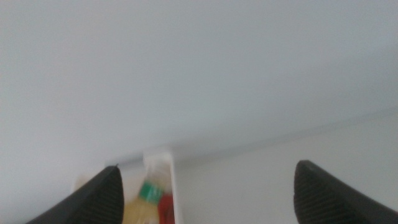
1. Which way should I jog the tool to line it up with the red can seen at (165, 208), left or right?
left
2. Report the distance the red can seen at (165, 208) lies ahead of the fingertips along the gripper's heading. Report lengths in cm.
30.9 cm
